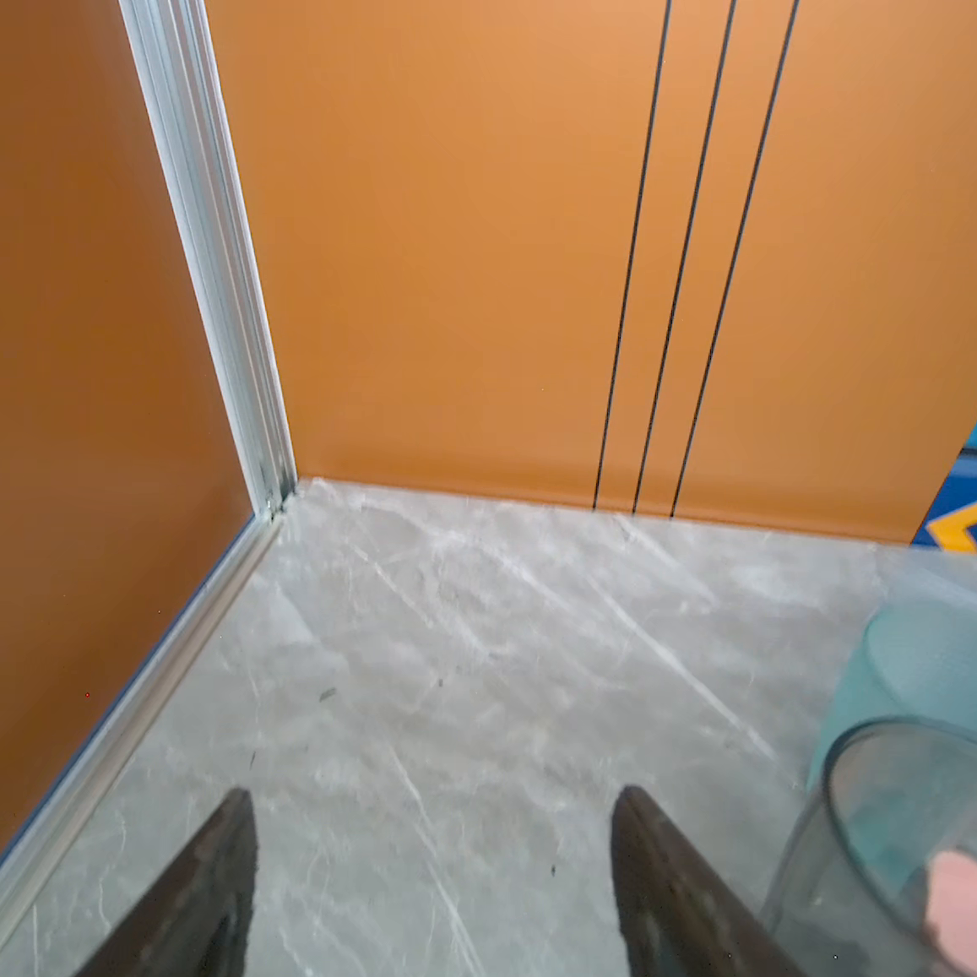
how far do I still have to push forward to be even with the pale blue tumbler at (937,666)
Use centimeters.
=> 13.4 cm
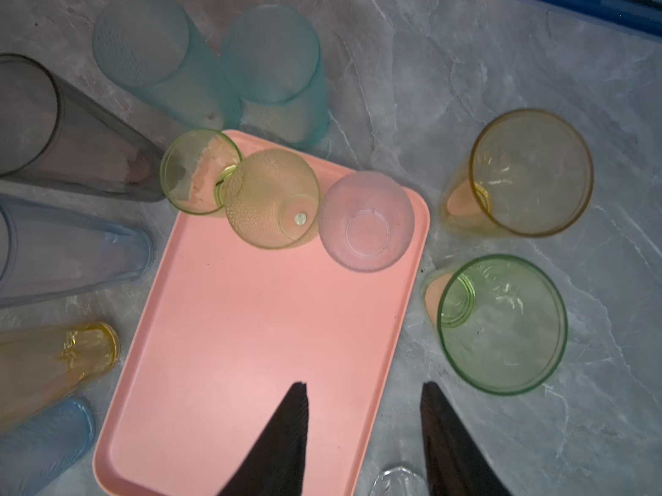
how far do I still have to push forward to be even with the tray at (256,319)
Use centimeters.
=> 18.1 cm
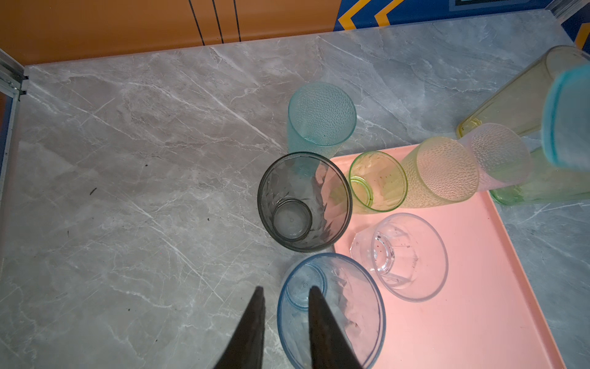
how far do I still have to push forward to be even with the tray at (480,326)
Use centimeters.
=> 10.8 cm
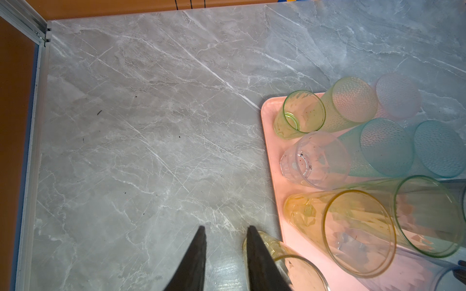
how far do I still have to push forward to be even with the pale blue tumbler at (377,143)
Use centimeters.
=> 14.0 cm
